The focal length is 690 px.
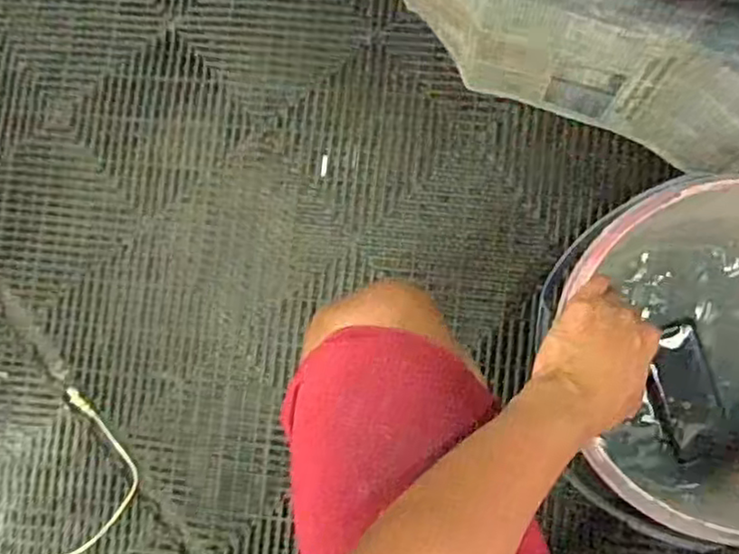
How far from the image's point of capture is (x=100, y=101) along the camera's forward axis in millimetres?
983

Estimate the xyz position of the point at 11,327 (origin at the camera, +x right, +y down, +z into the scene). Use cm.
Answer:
(-48.9, 7.2, 95.3)

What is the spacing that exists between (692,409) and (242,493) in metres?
0.55

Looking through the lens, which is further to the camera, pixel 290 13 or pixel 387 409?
pixel 290 13

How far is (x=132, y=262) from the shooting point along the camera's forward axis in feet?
3.10

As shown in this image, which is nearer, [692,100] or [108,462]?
[692,100]

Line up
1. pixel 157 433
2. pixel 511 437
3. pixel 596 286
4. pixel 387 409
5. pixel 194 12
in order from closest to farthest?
pixel 511 437
pixel 387 409
pixel 596 286
pixel 157 433
pixel 194 12

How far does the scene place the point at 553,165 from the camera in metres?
0.90

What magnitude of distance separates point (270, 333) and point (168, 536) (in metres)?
0.29

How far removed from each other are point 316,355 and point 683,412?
0.41 meters

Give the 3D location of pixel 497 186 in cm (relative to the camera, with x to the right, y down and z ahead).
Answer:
(16.9, -11.7, 91.1)

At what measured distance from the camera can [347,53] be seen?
96.1 centimetres

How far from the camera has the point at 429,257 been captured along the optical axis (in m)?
0.91

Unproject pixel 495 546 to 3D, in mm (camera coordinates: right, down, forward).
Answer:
(78, 167, 410)

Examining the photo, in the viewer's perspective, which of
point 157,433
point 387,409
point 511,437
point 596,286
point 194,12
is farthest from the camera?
point 194,12

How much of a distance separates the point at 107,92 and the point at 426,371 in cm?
69.2

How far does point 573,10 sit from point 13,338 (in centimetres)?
81.4

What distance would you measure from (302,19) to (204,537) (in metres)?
0.71

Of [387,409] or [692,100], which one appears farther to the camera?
[692,100]

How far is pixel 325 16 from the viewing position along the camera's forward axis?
0.98 meters

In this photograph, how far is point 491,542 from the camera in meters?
0.41

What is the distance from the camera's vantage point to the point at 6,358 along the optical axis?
949mm

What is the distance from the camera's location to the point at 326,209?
0.93m
